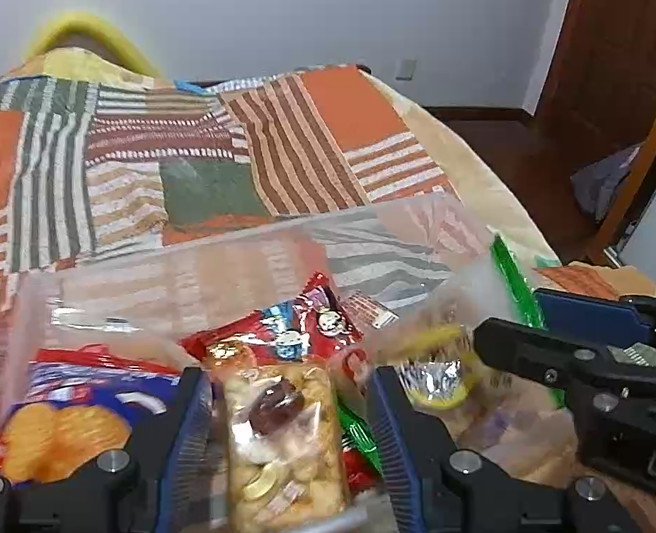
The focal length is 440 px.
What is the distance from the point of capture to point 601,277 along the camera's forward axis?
326 millimetres

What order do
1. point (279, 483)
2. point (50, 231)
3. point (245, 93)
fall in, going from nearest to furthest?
point (279, 483), point (50, 231), point (245, 93)

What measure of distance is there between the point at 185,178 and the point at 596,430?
1.428ft

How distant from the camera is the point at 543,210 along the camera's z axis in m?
1.54

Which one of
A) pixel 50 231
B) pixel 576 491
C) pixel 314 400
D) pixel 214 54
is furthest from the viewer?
pixel 214 54

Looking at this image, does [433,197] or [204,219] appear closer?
[204,219]

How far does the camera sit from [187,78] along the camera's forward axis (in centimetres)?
133.4

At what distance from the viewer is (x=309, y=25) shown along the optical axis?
4.542ft

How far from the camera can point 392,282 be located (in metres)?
0.31

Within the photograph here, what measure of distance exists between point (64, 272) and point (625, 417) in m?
0.32

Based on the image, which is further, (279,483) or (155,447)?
(279,483)

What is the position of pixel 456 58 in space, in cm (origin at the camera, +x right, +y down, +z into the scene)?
(58.7, -92.5, 173.2)

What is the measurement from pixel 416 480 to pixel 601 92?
85.12 inches

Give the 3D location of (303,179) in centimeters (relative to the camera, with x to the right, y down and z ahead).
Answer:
(-2.8, -10.2, 50.6)

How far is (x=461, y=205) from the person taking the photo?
1.586 feet

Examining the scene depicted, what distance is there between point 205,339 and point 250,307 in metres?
0.07

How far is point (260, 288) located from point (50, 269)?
0.770ft

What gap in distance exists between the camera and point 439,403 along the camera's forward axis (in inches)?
6.69

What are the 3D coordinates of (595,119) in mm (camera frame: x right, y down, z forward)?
(1273, -684, 1687)

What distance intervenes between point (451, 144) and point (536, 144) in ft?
5.77

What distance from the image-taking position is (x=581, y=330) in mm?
158

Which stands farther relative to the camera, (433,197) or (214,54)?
(214,54)

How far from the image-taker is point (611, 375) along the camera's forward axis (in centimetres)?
9.8
